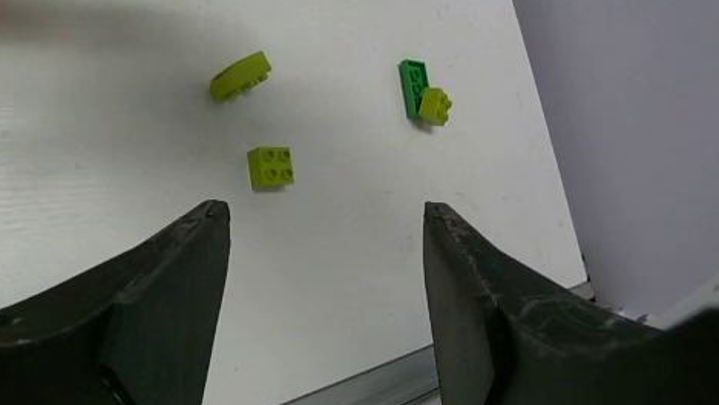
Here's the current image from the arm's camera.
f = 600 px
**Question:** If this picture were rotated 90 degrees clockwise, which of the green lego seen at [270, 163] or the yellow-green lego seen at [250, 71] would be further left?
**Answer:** the green lego

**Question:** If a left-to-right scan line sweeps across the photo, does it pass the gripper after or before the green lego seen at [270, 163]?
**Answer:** after

